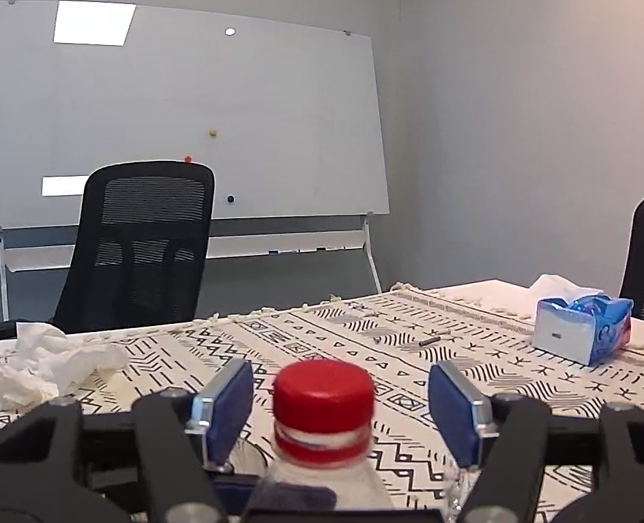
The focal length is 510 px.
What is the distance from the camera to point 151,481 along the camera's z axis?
67mm

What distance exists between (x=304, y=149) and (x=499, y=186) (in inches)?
33.90

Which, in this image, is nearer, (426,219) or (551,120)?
(551,120)

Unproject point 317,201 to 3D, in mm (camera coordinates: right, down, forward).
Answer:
(-20, -267, 2267)

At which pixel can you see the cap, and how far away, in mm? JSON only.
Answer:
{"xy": [325, 397], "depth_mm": 145}

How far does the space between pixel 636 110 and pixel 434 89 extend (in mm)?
1053

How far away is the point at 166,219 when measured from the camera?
1.117 meters

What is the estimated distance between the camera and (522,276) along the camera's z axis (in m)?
1.960

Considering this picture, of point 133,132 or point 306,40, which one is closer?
point 133,132

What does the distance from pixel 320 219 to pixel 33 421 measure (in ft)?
7.443

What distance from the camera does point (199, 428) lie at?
0.096 meters

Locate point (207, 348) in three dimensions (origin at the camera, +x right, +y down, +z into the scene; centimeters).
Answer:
(-15.8, 11.9, 68.9)

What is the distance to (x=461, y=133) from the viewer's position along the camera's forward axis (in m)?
2.199

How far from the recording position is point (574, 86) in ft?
5.587

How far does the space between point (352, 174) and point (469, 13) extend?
954 mm

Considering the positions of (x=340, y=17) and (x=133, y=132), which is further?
(x=340, y=17)

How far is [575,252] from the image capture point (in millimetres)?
1746

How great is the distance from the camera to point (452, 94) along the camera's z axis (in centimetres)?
223.4
